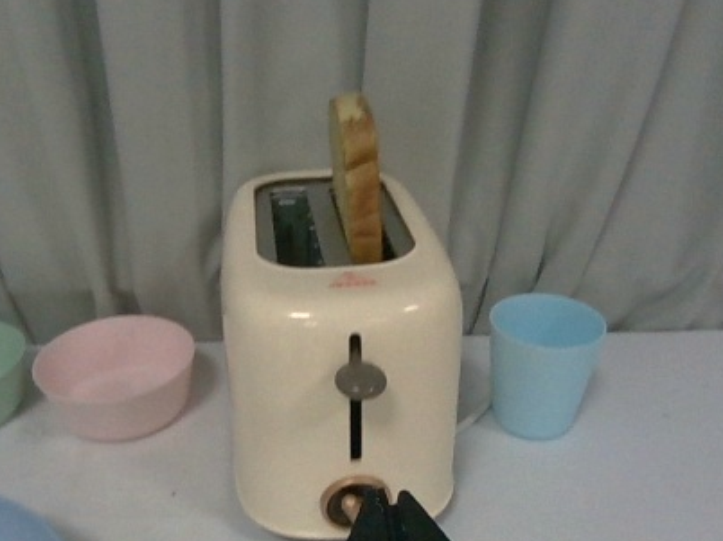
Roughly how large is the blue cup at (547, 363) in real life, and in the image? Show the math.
Physical size ≈ 10.3 cm
Endpoints: (547, 295), (547, 437)
Apparent size = 437 - 295 = 142 px
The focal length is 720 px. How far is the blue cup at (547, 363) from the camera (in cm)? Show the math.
Distance from the camera = focal length · physical size / apparent size = 720 · 10.3 / 142 = 52.2 cm
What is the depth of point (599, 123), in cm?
50.0
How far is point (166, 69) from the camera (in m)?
0.479
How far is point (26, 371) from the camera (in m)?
0.599
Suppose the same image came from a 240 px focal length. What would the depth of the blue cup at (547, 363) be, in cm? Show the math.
Distance from the camera = focal length · physical size / apparent size = 240 · 10.3 / 142 = 17.4 cm
